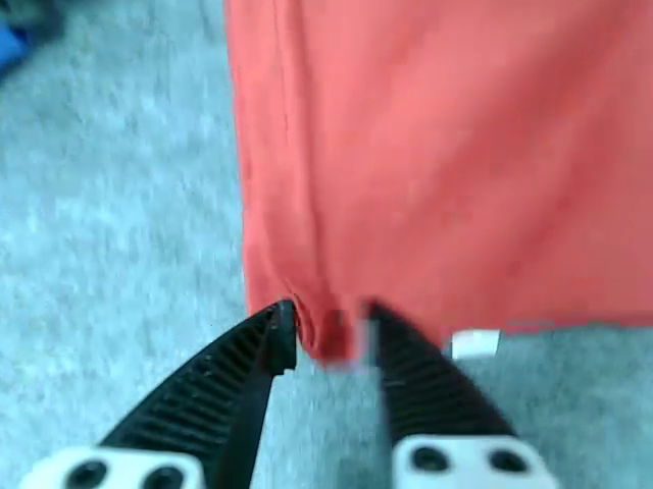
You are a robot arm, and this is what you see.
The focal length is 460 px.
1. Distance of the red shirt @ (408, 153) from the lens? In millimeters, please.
152
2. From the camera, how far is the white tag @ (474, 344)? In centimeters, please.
15.7
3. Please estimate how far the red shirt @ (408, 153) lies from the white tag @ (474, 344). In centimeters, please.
6.8
